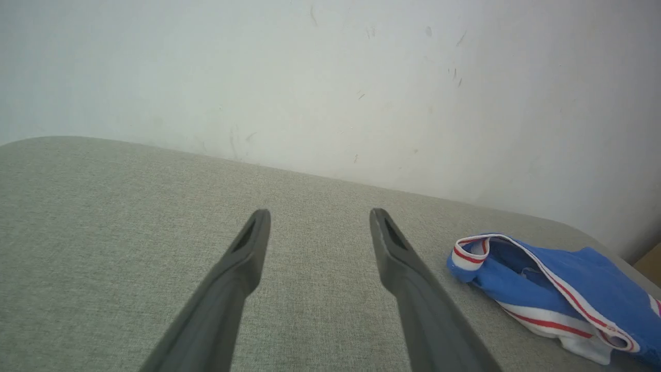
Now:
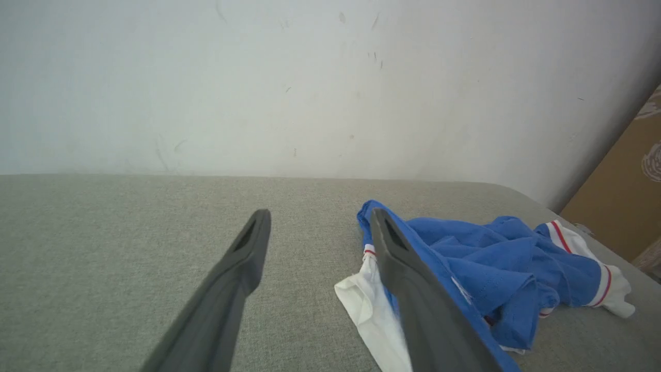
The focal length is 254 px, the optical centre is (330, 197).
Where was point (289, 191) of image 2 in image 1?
[352, 194]
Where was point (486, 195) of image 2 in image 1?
[557, 233]
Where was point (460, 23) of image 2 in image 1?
[550, 49]
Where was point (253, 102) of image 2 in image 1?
[326, 104]
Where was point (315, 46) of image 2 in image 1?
[397, 56]
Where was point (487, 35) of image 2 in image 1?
[577, 65]
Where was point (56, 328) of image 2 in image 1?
[141, 281]
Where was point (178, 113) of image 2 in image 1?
[257, 105]
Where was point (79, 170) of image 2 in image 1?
[159, 145]
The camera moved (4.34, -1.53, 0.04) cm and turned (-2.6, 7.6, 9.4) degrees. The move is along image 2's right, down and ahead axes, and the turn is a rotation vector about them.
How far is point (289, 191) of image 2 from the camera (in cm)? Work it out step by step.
Match in image 1: (352, 194)
Lens distortion: small
Corrected for the turn = (352, 194) rotated by (2.6, -7.6, -9.4) degrees = (317, 182)
Disparity in x = 317 - 289 = 28 px
Pixels from centre = 317 - 330 = -13 px
Depth = (focal length * move right - pixels from centre * move ahead) / disparity = (254 * 4.34 - (-13) * 0.04) / 28 = (1102.36 - (-0.52)) / 28 = 1102.88 / 28 = 39.4 cm
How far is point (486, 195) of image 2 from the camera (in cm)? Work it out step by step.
Match in image 1: (557, 233)
Lens distortion: too large to triangulate
Depth by eye ≈ 49.5 cm
